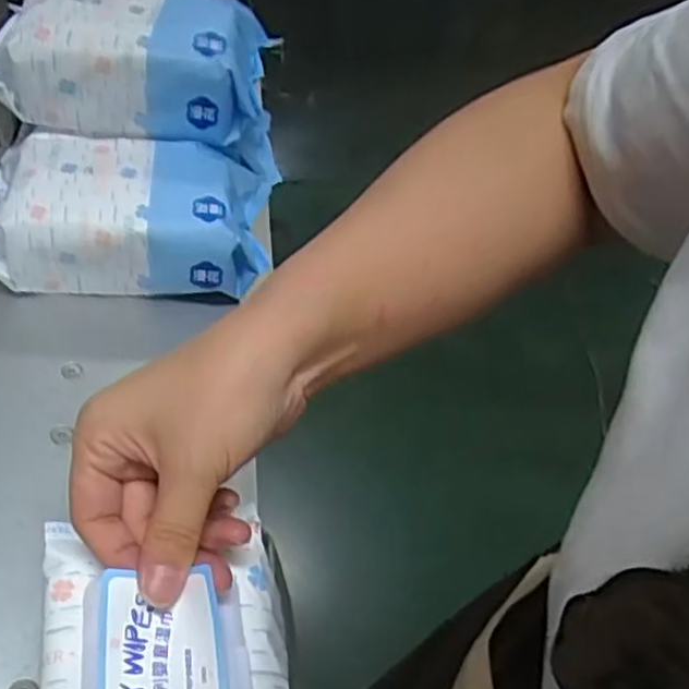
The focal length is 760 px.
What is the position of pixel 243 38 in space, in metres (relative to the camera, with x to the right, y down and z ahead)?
(-0.073, -0.200, 0.541)

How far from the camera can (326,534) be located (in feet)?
5.114

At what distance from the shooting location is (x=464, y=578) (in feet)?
5.425

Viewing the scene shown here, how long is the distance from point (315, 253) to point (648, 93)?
0.450ft

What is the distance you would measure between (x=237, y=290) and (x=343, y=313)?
0.203 m

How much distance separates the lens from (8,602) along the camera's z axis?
33.7 cm

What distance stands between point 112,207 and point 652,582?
363 mm

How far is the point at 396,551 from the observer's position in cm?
161.8

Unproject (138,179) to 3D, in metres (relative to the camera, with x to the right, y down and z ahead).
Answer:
(-0.131, -0.101, 0.482)

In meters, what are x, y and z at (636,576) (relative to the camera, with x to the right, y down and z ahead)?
(0.082, 0.069, 0.233)

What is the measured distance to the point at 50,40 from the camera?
1.557ft

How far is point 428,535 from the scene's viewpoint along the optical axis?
64.94 inches

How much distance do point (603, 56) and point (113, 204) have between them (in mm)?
268

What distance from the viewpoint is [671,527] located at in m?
0.233

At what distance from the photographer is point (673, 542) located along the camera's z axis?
0.752ft

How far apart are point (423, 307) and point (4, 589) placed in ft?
0.783

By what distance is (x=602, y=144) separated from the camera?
0.353 metres
